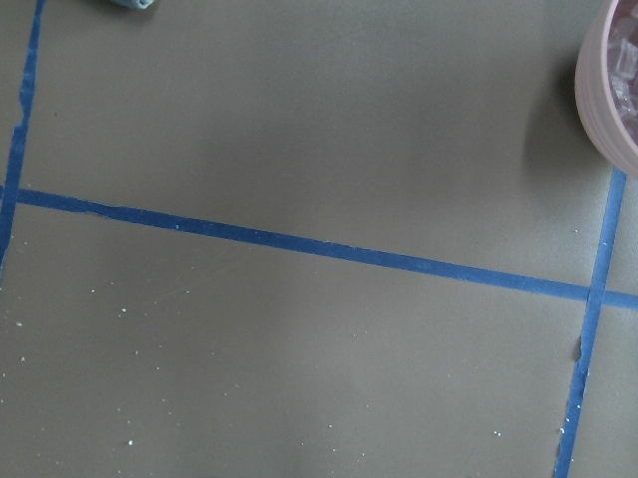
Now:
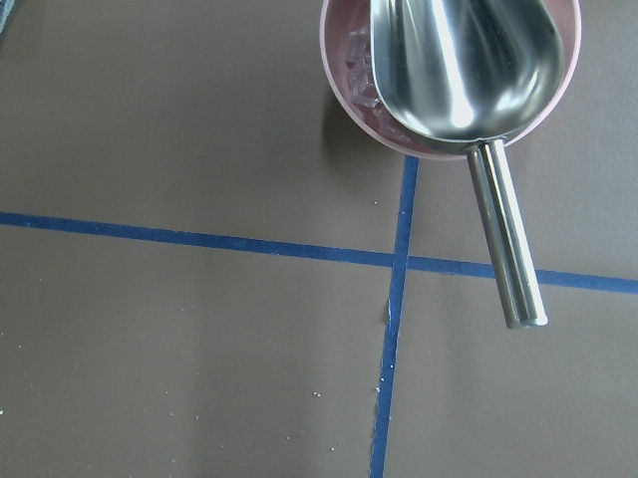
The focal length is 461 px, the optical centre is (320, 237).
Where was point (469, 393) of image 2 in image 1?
out of view
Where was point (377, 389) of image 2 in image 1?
[561, 430]
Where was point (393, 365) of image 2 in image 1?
[579, 406]
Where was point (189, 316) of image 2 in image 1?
[362, 342]
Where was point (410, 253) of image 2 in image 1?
[607, 288]
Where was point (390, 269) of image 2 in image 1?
[585, 303]
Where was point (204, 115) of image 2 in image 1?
[394, 118]
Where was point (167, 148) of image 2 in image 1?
[349, 153]
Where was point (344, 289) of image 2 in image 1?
[535, 322]
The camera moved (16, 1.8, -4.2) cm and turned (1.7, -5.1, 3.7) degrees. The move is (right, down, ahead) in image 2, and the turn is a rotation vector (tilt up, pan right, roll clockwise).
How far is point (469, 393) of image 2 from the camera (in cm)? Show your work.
Same point in image 1: out of view, so can't triangulate
Depth ≈ 33.4 cm
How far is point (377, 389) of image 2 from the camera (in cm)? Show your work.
Same point in image 1: (561, 430)
Lens distortion: small
With the camera's turn undone = (561, 430) rotated by (-1.7, 5.1, -3.7) degrees = (633, 439)
Disparity in x = 633 - 377 = 256 px
Pixels from centre = 633 - 320 = 313 px
Depth = (focal length × move right - pixels from centre × move ahead) / disparity = (461 × 16 - 313 × (-4.2)) / 256 = (7376 - (-1314.6)) / 256 = 8690.6 / 256 = 33.9 cm
